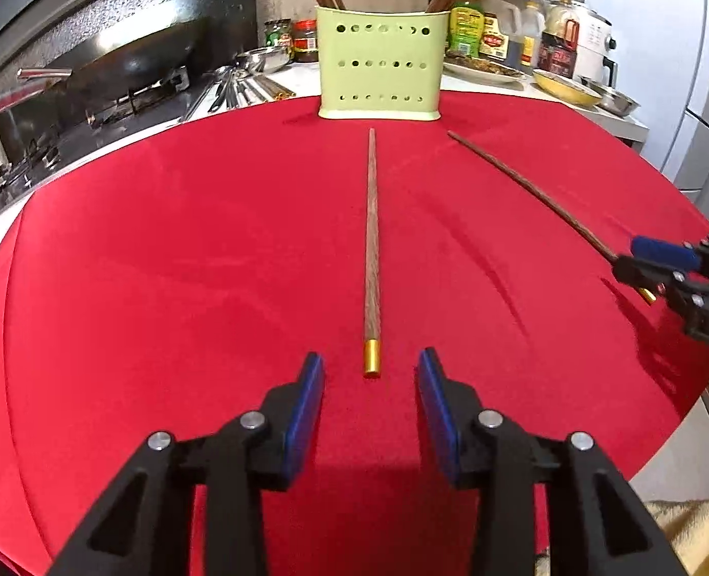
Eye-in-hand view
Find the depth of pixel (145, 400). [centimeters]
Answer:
Approximately 12.2 cm.
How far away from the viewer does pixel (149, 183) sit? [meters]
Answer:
Approximately 0.250 m.
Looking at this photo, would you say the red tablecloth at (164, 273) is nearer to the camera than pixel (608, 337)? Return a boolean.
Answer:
False
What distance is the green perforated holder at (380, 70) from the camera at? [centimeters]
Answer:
Approximately 27.8 cm.
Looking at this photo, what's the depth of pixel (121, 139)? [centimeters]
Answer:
Approximately 35.3 cm.
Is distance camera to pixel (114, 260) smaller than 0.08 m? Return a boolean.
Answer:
False
